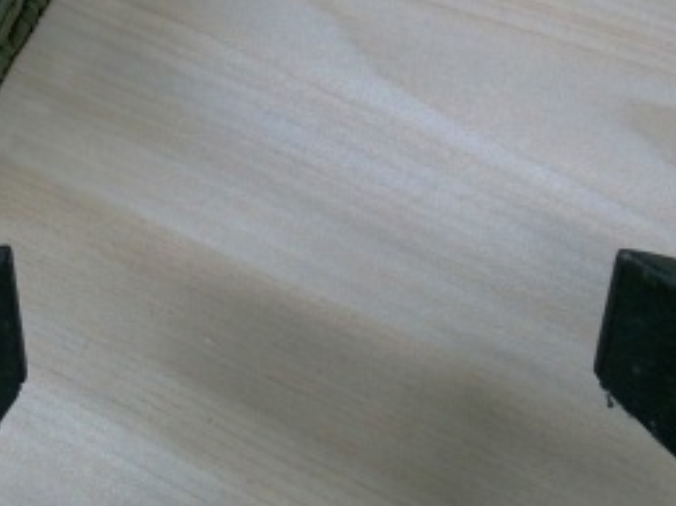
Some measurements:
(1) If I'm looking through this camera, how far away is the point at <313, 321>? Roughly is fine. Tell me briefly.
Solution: About 13 centimetres from the camera.
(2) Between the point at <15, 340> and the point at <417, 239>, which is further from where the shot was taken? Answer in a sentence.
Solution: The point at <417, 239> lies farther out.
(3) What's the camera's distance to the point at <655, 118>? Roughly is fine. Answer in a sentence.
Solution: It's roughly 14 centimetres from the lens.
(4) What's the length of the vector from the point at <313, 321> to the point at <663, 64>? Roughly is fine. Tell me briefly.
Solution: Just about 9 centimetres.
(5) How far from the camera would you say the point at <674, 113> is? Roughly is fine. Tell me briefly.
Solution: Looks like 14 centimetres.
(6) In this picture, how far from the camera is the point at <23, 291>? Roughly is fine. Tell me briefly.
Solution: Estimated at 13 centimetres.
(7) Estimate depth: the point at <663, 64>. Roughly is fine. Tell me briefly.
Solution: About 14 centimetres.
